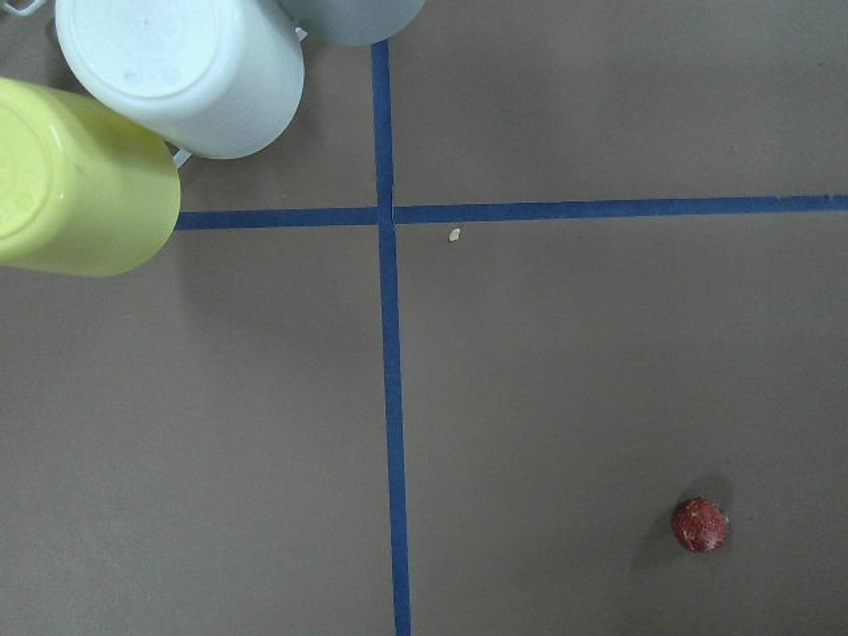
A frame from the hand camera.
> If this were one lens of a stereo pair, which would show the larger disparity between left and right images: the white cup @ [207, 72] or the red strawberry @ [698, 524]?
the white cup
> Wiping the photo from its left edge toward its right edge, which gets reached sooner, the red strawberry @ [698, 524] or the white cup?
the white cup
> If the red strawberry @ [698, 524] gets picked up only if it is not farther from the camera than the white cup, does the red strawberry @ [698, 524] get picked up?
no
> To move the red strawberry @ [698, 524] farther from the middle of the picture, which way would it have to go, left or right?
right
> Someone sees this photo reflected in a mirror. Which half, left or right, should they look at to find the white cup?
right
